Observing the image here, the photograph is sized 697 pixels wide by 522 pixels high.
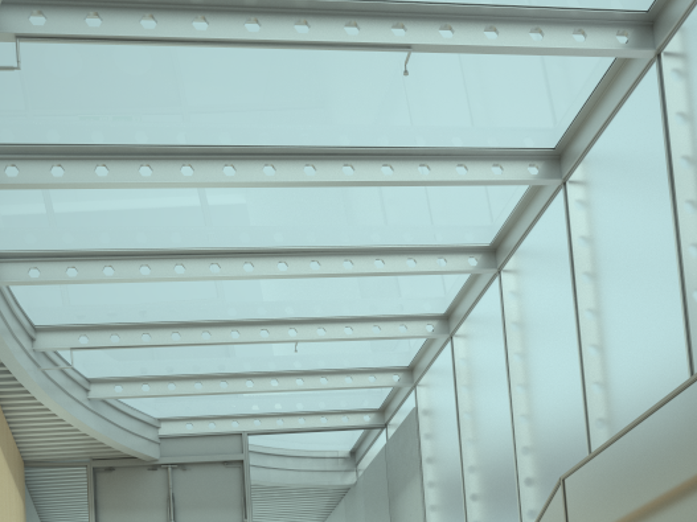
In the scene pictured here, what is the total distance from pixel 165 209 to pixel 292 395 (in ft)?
17.7

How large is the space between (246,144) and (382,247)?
2246 mm

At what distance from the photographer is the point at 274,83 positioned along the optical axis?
27.4ft

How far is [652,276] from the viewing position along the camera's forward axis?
7839 millimetres

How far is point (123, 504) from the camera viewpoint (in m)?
14.6

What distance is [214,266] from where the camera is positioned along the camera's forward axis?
430 inches

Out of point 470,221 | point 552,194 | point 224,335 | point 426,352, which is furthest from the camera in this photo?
point 426,352

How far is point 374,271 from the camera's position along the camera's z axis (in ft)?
35.6

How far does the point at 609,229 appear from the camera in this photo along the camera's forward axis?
863 centimetres

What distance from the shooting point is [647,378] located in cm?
776

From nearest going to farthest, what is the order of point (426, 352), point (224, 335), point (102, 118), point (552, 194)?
1. point (102, 118)
2. point (552, 194)
3. point (224, 335)
4. point (426, 352)

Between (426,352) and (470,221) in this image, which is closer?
(470,221)

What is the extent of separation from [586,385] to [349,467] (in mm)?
7027

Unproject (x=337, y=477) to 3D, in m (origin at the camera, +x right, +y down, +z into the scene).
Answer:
(-0.18, 2.82, 15.26)

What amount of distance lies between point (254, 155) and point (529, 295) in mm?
2712

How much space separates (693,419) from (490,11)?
14.7ft

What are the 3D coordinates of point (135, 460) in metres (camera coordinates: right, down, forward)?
(-2.78, 2.51, 14.84)

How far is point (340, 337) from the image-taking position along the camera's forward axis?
12.4m

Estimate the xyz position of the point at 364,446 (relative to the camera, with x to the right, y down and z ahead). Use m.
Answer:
(0.19, 2.43, 15.52)

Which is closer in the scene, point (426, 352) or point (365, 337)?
point (365, 337)

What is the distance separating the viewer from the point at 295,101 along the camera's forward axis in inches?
337

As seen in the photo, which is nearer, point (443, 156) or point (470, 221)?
point (443, 156)

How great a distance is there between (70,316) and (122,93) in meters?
3.92
